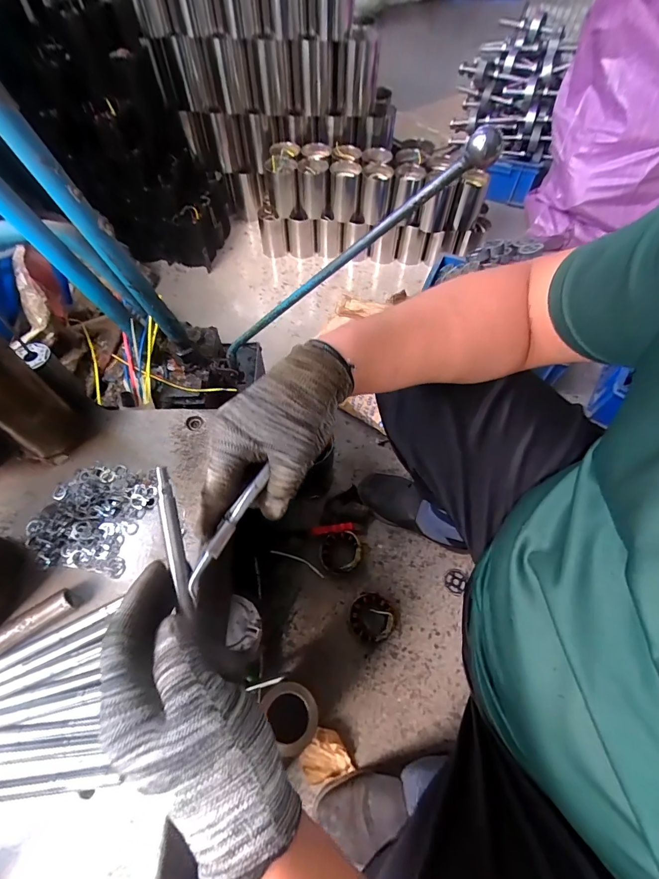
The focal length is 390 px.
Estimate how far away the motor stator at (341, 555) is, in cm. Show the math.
Endpoints: (341, 531), (341, 574)
Real size ~ 8.7 cm
Apparent size = 574 - 531 = 43 px
Distance from the camera = focal length * real size / apparent size = 390 * 8.7 / 43 = 78.9 cm
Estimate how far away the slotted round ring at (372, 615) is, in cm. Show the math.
Endpoints: (372, 592), (372, 645)
Real size ~ 10.0 cm
Apparent size = 645 - 592 = 53 px
Distance from the camera = focal length * real size / apparent size = 390 * 10.0 / 53 = 73.6 cm
